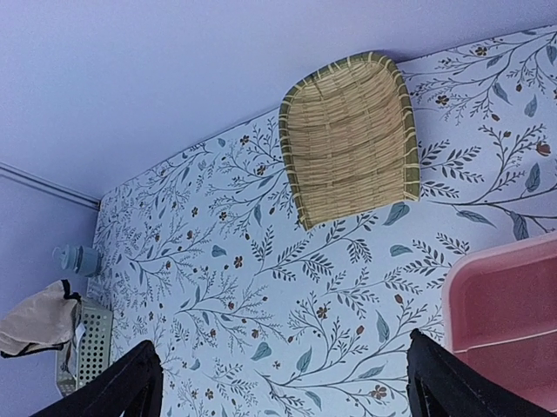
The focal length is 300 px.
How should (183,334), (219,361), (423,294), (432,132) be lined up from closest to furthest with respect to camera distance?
(423,294) → (432,132) → (219,361) → (183,334)

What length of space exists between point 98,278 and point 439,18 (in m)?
0.883

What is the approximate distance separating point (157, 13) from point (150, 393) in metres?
0.365

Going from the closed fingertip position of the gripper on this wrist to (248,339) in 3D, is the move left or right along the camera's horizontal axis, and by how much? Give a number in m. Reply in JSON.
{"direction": "left", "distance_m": 0.041}

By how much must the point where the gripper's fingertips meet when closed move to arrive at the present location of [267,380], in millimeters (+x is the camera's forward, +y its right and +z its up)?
(220, -16, -156)

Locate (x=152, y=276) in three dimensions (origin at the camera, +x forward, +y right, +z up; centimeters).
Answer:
(51.2, -23.8, -13.2)

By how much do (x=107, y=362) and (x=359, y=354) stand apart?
23.10 inches

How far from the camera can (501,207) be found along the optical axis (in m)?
0.225

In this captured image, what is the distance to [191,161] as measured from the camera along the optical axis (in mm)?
541

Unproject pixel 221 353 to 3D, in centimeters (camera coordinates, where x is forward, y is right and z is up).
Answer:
(36.5, -7.9, -20.0)

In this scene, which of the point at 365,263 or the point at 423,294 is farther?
the point at 365,263

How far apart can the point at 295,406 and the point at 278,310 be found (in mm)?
117

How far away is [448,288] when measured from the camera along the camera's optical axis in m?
0.168

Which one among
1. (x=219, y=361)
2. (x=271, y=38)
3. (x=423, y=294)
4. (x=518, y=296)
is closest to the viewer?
(x=518, y=296)

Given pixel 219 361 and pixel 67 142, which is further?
pixel 67 142

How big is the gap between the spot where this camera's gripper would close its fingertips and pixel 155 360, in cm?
4.7

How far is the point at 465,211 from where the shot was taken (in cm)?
24.6

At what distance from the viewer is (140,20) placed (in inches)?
11.18

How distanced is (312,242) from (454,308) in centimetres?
19.2

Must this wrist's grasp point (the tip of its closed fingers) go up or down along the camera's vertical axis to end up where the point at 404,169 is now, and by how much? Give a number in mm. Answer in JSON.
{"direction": "up", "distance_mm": 87}

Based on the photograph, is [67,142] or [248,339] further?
[67,142]

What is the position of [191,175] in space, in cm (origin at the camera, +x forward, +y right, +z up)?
(52.7, -16.3, 5.8)

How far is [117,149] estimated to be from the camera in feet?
1.857

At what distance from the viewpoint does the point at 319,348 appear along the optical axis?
29.2 centimetres

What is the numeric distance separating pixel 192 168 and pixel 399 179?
383 mm

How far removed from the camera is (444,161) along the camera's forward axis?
0.272m

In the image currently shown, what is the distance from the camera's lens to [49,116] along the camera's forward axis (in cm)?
43.5
